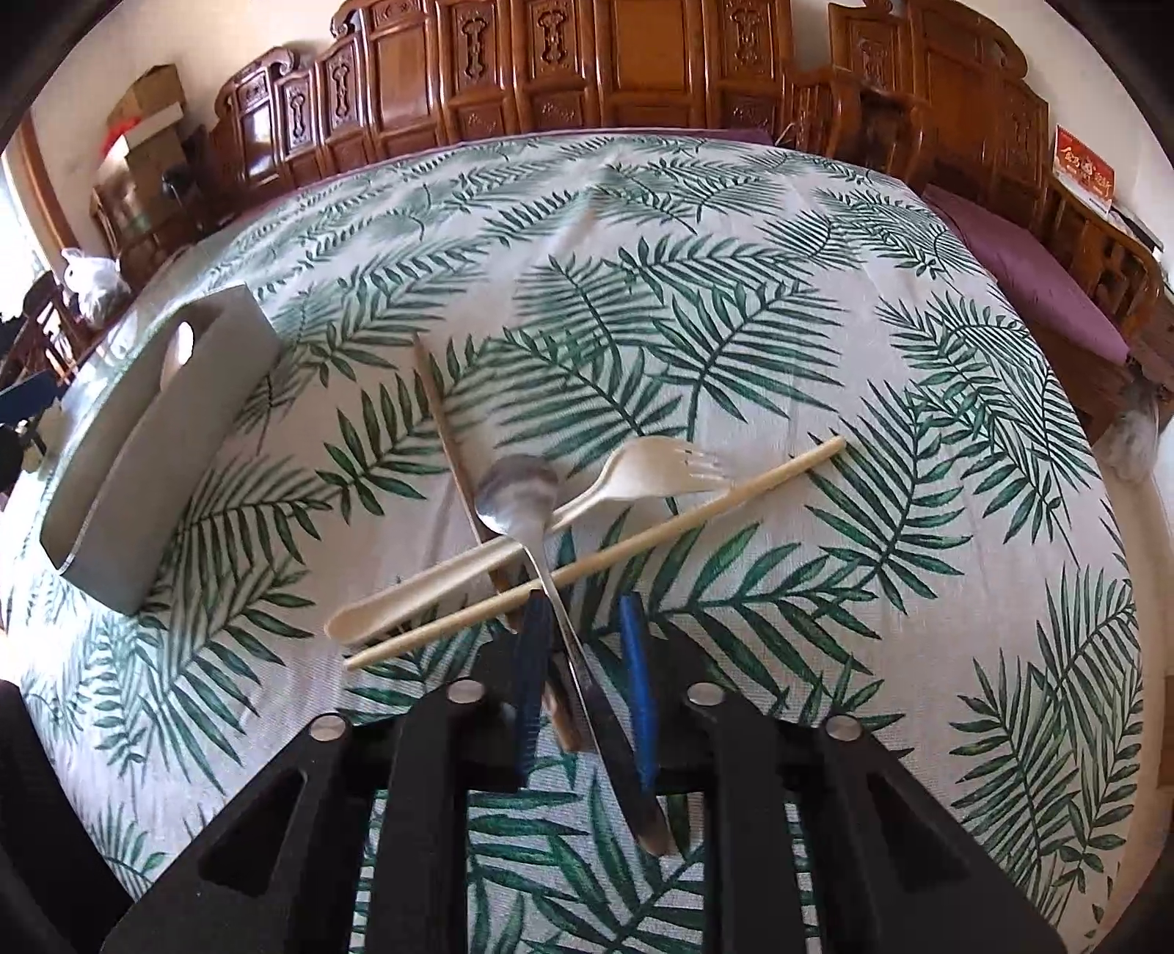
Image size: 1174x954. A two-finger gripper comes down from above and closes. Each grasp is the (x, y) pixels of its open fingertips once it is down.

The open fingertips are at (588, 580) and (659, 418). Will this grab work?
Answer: Yes

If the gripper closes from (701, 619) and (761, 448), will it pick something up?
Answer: No

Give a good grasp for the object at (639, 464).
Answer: [[635, 429], [684, 561]]

